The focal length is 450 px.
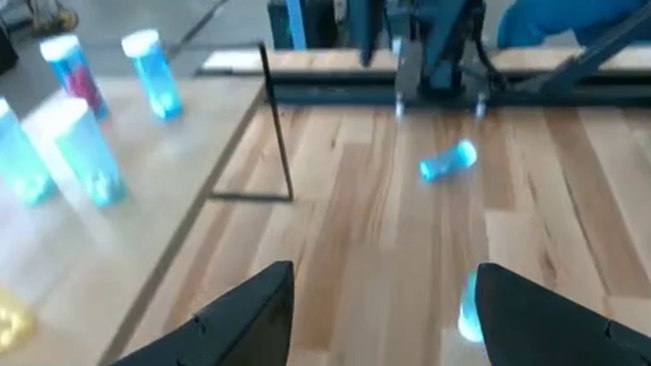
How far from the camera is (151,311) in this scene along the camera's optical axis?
0.400 metres

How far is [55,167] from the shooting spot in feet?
1.093

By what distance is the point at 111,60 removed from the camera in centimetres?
310.6

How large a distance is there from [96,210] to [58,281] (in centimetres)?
5.6

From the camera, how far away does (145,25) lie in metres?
3.402

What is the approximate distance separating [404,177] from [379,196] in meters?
0.042

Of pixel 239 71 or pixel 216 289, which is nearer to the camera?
pixel 216 289

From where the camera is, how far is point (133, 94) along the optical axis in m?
0.407

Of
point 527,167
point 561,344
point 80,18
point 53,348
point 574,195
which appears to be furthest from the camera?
point 80,18

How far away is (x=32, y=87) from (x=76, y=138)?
3.200 m

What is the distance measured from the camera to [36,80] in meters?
2.991

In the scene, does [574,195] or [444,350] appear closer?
[444,350]

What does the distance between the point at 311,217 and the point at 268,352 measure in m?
0.390

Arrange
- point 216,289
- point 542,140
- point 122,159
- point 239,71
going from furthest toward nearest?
point 239,71, point 542,140, point 216,289, point 122,159

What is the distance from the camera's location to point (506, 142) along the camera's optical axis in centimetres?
52.9

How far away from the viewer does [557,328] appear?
2.75 inches

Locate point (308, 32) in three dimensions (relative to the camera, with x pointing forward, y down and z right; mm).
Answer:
(1747, -574, -60)

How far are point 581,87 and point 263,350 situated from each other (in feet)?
2.050

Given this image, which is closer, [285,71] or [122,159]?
[122,159]

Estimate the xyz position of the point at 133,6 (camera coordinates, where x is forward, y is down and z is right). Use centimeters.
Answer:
(379.5, -143.3, -155.3)

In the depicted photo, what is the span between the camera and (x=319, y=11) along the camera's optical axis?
6.510ft

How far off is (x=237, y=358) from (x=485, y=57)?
0.612 meters

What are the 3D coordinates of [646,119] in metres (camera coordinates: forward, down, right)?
(0.531, -0.079, 0.397)
